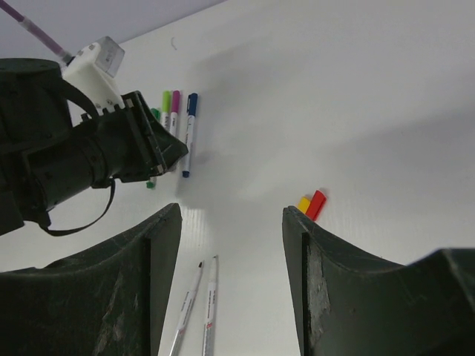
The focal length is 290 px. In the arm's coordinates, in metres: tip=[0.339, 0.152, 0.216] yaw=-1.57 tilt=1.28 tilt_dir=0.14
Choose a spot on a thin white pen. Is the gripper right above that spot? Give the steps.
Thin white pen: at (208, 337)
Going straight down, the gripper lands at: (317, 252)
Error right in the picture ≈ -0.131 m
Error up in the picture ≈ -0.092 m
Picture right, in the arm's axes = (cos(yaw), sin(yaw)) = (cos(-1.57), sin(-1.57)) = (0.001, -1.000)
Picture up, in the arm's axes = (-sin(yaw), cos(yaw)) = (1.000, 0.001)
Move = error right × picture right + error up × picture up = -0.131 × (0.001, -1.000) + (-0.092) × (1.000, 0.001) = (-0.092, 0.131) m
Goal = tip + move = (0.339, 0.152) + (-0.092, 0.131) = (0.247, 0.283) m
Length of the move = √((-0.092)² + 0.131²) = 0.160 m
Lined up (within 0.02 m)? 0.160 ≥ 0.02, so no
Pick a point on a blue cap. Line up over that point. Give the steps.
Blue cap: at (194, 96)
Going straight down, the gripper lands at: (317, 252)
Error right in the picture ≈ -0.172 m
Error up in the picture ≈ 0.246 m
Picture right, in the arm's axes = (cos(yaw), sin(yaw)) = (cos(-1.57), sin(-1.57)) = (0.001, -1.000)
Picture up, in the arm's axes = (-sin(yaw), cos(yaw)) = (1.000, 0.001)
Move = error right × picture right + error up × picture up = -0.172 × (0.001, -1.000) + 0.246 × (1.000, 0.001) = (0.246, 0.172) m
Goal = tip + move = (0.339, 0.152) + (0.246, 0.172) = (0.585, 0.324) m
Length of the move = √(0.246² + 0.172²) = 0.300 m
Lined up already (within 0.02 m)? 0.300 ≥ 0.02, so no
